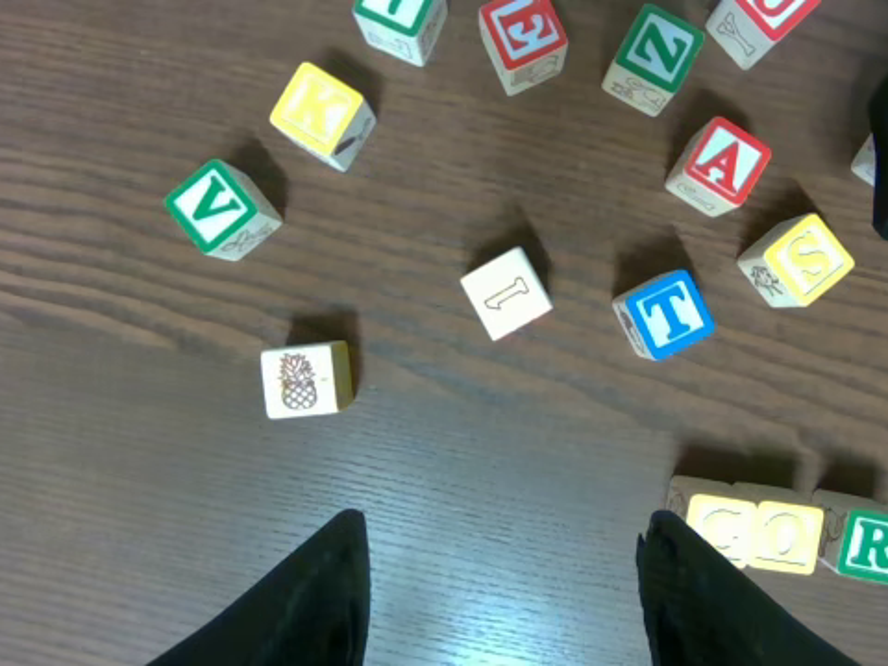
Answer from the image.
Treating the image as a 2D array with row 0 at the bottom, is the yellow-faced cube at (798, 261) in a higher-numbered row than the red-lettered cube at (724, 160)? no
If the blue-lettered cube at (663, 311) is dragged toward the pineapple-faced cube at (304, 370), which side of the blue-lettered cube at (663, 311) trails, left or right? right
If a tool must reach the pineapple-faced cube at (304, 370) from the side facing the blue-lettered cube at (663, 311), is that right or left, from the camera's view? right
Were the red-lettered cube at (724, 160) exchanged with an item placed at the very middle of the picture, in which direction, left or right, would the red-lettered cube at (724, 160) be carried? left
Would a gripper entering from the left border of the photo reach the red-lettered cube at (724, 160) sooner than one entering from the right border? no
